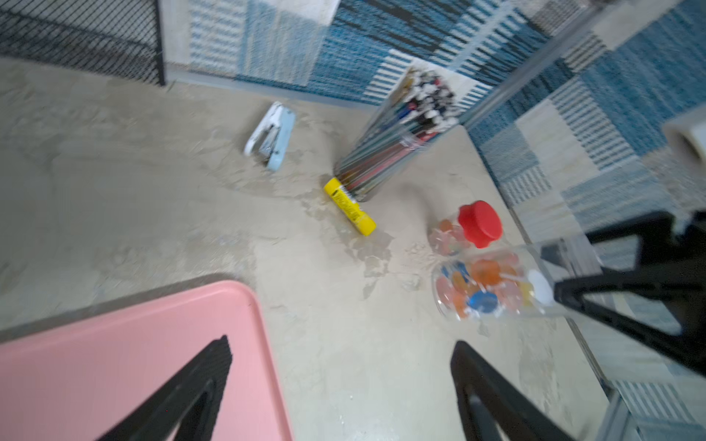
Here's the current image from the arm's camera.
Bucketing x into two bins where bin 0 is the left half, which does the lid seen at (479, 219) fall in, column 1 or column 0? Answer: Column 1.
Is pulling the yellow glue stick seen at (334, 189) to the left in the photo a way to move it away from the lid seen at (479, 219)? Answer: Yes.
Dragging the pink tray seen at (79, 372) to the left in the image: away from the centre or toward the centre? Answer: Away from the centre.
